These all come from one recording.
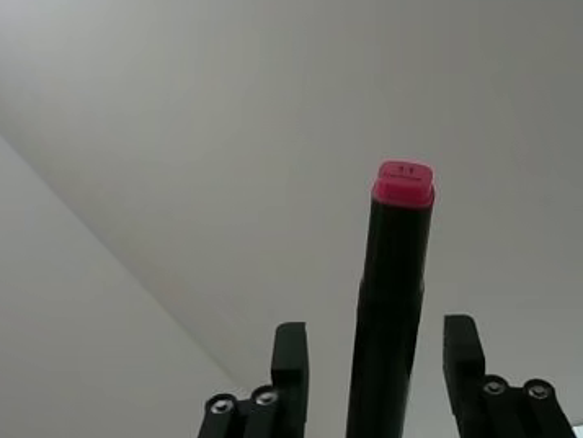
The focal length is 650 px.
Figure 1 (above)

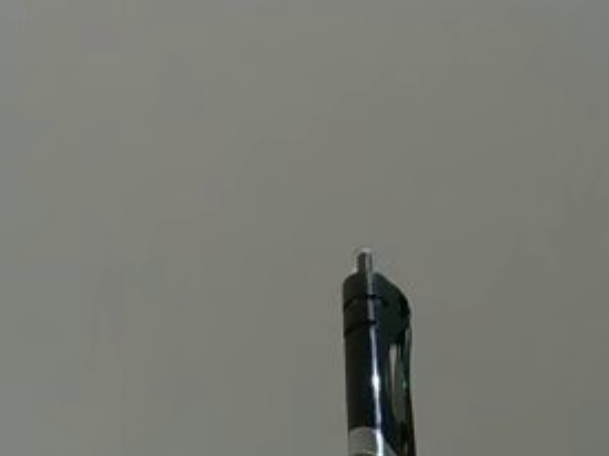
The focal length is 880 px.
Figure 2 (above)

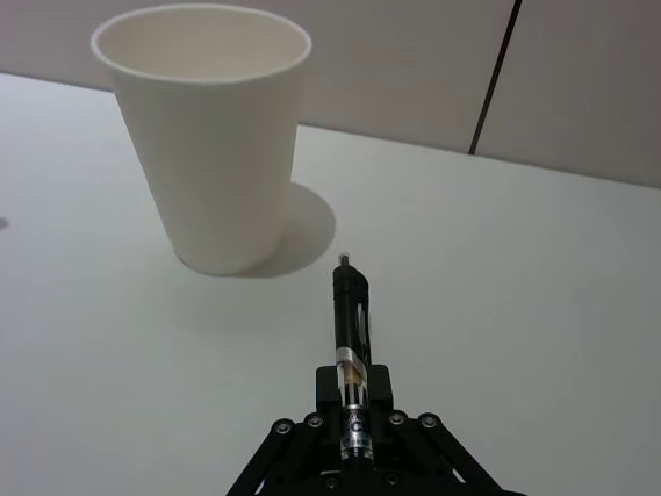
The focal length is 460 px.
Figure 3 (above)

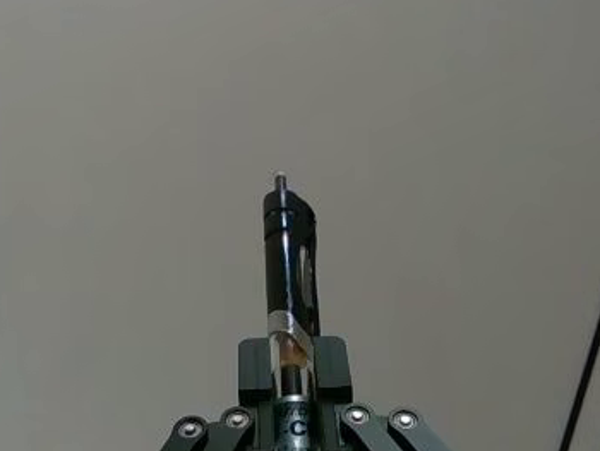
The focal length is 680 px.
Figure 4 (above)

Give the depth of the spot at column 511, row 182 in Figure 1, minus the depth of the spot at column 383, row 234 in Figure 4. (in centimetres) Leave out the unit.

8.2

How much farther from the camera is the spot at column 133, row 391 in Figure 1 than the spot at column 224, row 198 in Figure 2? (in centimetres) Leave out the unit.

56.4

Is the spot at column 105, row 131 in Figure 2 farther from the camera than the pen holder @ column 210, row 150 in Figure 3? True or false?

true

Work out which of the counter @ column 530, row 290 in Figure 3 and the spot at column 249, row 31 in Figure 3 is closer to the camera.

spot at column 249, row 31 in Figure 3

